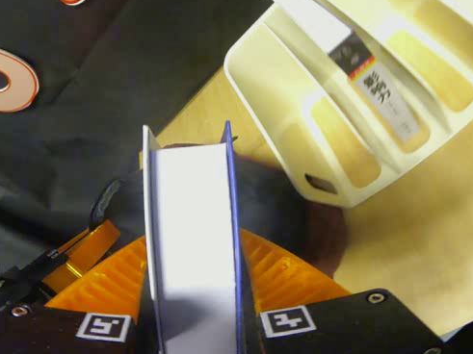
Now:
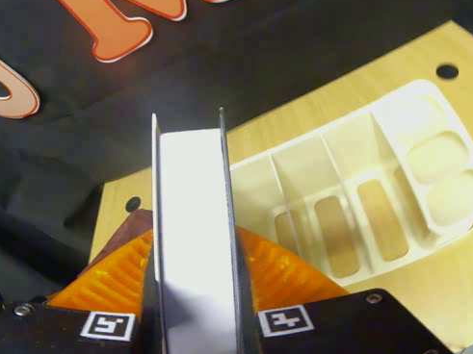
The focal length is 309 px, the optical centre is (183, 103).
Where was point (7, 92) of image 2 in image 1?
[5, 80]
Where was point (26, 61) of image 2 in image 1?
[8, 35]
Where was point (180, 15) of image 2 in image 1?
out of view
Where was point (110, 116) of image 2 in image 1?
[109, 66]
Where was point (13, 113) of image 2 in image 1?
[20, 102]
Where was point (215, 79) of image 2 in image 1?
out of view
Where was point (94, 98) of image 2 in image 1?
[85, 50]
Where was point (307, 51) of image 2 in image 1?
out of view
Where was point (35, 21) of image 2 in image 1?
out of view
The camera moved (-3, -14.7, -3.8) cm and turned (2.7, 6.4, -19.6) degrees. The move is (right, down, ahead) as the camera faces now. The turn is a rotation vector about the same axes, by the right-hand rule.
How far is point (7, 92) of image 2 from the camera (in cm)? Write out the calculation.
Match in image 1: (5, 80)
Lens distortion: too large to triangulate
Depth by eye ~ 57.4 cm
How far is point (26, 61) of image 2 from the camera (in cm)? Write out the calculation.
Match in image 1: (8, 35)
Lens distortion: too large to triangulate
Depth by eye ~ 51.6 cm
